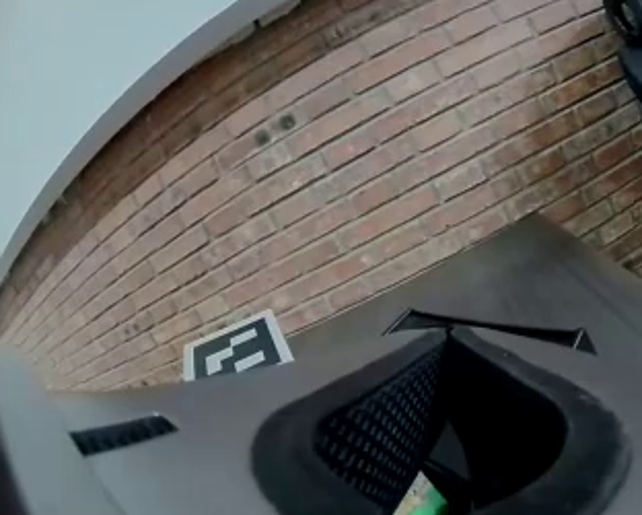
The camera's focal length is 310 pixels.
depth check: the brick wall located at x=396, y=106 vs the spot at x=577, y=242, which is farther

The brick wall located at x=396, y=106, it's more distant.

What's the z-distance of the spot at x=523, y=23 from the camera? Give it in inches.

The depth is 16.9 inches.

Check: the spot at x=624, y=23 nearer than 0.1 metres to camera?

no

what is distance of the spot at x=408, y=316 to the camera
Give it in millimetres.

405 millimetres.

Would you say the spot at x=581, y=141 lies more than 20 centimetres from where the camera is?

yes

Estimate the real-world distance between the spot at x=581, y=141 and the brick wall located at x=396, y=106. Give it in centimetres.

approx 43.6 centimetres

